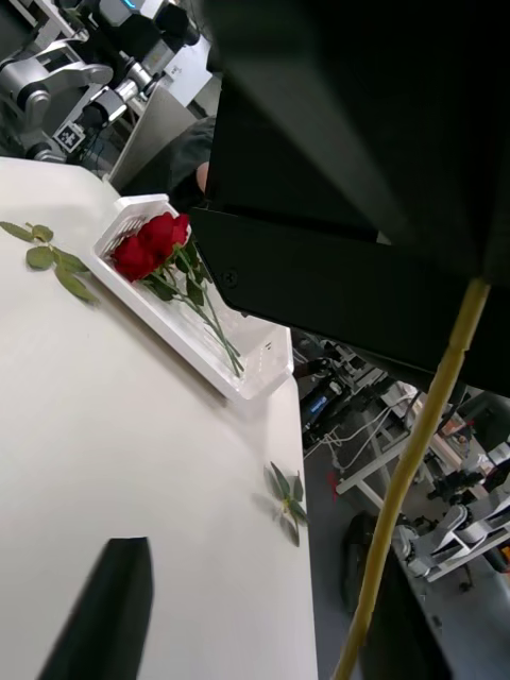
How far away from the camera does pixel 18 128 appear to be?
72.87 inches

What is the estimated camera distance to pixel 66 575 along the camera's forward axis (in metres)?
0.300

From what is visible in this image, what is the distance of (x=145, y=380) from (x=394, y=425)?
431.7cm

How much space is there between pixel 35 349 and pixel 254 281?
1.345 feet

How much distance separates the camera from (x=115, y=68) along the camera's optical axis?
1.865m

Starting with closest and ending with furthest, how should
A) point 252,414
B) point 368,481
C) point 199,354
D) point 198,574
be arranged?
point 198,574 < point 199,354 < point 252,414 < point 368,481

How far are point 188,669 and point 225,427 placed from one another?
332 millimetres

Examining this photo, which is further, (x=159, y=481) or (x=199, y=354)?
(x=199, y=354)

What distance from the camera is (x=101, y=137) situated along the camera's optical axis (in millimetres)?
1824

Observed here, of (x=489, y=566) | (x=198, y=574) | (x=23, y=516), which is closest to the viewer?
(x=23, y=516)

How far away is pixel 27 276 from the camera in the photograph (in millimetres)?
505

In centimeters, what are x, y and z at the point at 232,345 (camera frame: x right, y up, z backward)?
(-4.1, -1.1, -84.0)

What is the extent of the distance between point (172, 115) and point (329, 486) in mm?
2270

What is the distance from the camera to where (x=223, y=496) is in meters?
0.509

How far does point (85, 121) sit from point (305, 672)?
1955 mm

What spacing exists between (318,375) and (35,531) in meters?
1.092

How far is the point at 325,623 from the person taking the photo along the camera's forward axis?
1.729 meters

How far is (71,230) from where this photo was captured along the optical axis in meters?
0.683

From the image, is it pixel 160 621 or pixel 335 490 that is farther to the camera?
pixel 335 490

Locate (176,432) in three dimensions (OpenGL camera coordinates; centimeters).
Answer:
(-9.5, -11.7, -52.4)

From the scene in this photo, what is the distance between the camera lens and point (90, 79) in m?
1.802

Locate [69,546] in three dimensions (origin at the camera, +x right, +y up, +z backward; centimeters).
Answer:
(-14.0, -15.8, -31.6)

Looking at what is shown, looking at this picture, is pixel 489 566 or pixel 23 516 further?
pixel 489 566
